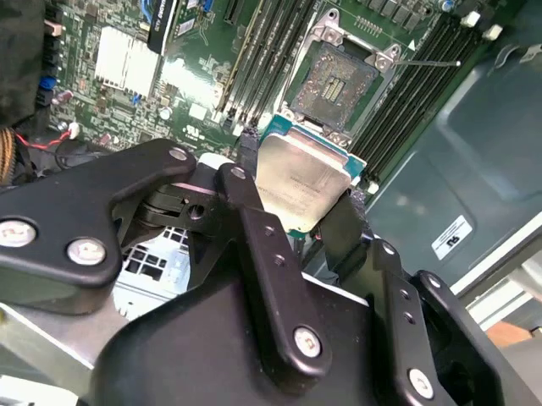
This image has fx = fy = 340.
Question: is the camera less than 410mm away from the point at <146, 137>
True or false?
Answer: true

Question: distance the point at <358, 186> and the point at <101, 52>
Measure in mm. Leave out the unit.
Answer: 243

Question: From the camera's point of view, is the point at <130, 244> more than 200mm away? True or false?
Answer: false

Question: For this image, determine the depth of the point at <101, 52>. Measure in mm. Leave out the unit.
Answer: 259

Question: What is the depth value of the point at <345, 29>? Measure in mm. Leave out the unit.
Answer: 250

